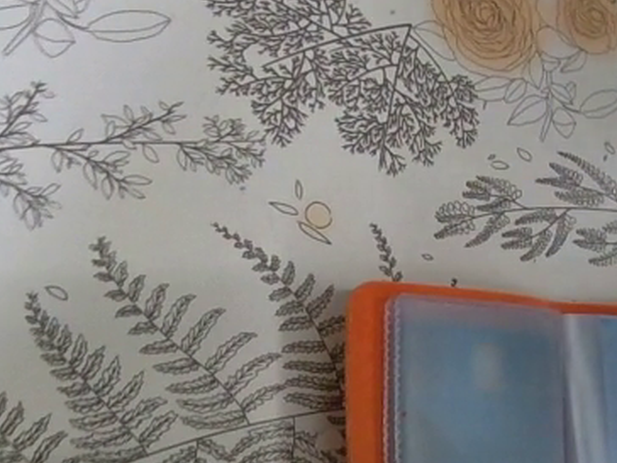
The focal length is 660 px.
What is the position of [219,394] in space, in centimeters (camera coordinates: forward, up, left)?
(15.7, -3.9, 2.1)

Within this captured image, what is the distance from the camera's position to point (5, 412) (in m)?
0.141

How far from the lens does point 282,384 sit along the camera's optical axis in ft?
0.535

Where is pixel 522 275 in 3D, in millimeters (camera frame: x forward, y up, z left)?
(195, -13, -63)

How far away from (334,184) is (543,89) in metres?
0.082

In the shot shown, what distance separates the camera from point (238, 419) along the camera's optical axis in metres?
0.157

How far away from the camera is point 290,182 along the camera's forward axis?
176mm

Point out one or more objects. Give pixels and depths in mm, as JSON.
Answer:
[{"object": "table", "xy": [102, 122], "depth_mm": 163}]

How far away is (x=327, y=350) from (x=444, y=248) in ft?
0.152

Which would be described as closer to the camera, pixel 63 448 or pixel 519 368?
pixel 63 448

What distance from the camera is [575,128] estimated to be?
21.4cm

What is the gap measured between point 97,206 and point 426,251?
8.8cm

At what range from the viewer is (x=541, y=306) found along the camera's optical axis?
0.182m

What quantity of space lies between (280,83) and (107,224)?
2.38 inches

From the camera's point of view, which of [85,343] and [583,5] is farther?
[583,5]

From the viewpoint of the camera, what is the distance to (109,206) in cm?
15.9

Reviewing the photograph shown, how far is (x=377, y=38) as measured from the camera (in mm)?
196

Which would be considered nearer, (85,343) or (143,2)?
(85,343)
